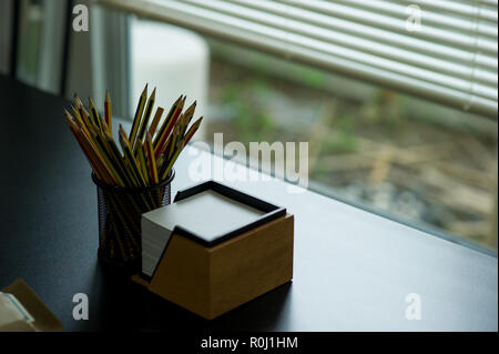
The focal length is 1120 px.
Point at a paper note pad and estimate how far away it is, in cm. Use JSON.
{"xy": [194, 220], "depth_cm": 107.9}
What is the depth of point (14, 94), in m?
1.609
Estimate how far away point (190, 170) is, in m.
1.361
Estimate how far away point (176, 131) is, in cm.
110.6
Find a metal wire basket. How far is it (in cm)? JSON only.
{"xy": [125, 220], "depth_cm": 111.7}
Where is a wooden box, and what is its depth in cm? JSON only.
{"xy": [224, 260], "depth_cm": 103.5}
